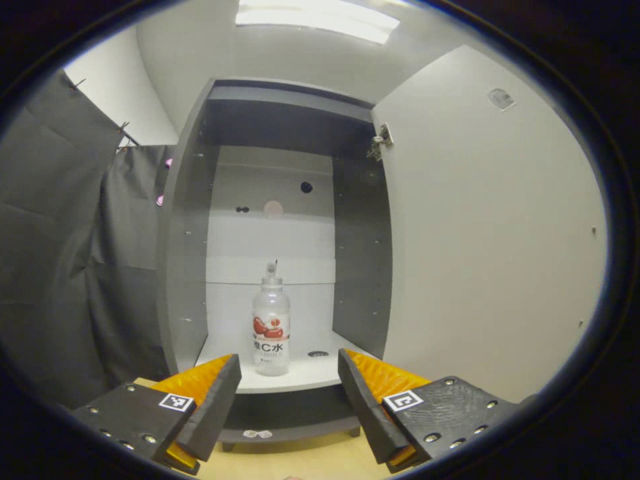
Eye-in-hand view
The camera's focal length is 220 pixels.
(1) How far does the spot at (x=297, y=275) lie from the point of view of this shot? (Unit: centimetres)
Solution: around 51.7 centimetres
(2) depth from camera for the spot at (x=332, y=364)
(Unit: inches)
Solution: around 13.0 inches
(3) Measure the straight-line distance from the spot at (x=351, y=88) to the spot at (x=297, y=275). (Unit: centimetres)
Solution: around 208.4 centimetres
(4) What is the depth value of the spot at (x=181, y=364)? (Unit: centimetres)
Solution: around 19.4 centimetres
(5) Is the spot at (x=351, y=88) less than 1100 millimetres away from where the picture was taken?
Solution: no
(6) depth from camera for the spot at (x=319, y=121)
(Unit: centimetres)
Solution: around 37.6 centimetres
